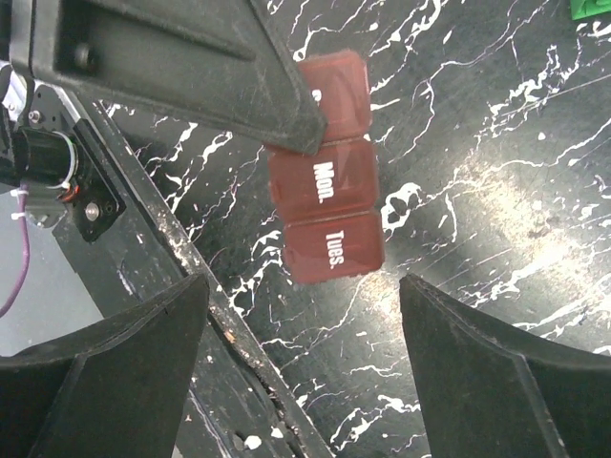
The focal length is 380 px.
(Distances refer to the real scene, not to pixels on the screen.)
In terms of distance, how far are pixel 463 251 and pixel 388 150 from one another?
9.9 centimetres

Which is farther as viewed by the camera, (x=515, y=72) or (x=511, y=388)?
(x=515, y=72)

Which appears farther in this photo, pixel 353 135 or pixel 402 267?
pixel 402 267

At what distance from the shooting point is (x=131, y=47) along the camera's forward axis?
10.4cm

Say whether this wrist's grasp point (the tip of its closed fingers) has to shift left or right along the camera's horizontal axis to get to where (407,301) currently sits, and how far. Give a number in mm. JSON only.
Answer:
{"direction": "right", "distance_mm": 38}

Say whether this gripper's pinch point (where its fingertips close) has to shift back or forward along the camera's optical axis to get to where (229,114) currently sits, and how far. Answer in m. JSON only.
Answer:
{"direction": "back", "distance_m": 0.031}

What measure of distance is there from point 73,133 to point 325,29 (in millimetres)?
313

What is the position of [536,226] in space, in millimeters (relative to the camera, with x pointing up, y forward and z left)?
(4, 266, -165)

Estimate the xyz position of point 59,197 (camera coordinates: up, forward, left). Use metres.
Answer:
(0.043, 0.441, 0.293)

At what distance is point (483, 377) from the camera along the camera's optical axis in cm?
7.7

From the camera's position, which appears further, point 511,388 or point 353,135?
point 353,135

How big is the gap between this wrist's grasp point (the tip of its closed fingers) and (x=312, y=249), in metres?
0.01

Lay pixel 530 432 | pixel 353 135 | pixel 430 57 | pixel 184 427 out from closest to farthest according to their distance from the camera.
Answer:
pixel 530 432 < pixel 353 135 < pixel 430 57 < pixel 184 427

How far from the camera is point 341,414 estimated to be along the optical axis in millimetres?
326

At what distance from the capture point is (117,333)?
0.09m

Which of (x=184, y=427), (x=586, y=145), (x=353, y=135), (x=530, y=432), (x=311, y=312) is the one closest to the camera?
(x=530, y=432)

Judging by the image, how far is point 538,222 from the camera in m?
0.27

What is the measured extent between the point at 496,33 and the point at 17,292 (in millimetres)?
605

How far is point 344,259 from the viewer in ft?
0.49

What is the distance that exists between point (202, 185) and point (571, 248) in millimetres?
315

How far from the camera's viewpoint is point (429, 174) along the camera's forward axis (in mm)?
292

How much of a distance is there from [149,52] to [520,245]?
26.7cm

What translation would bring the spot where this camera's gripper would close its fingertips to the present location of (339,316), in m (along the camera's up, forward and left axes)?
(-0.052, 0.174, -0.030)

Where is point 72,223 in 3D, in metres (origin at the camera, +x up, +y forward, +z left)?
(0.011, 0.445, 0.281)

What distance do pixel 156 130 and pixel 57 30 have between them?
1.065 feet

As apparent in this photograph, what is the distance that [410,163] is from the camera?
29.7 centimetres

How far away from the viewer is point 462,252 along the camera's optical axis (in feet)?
0.94
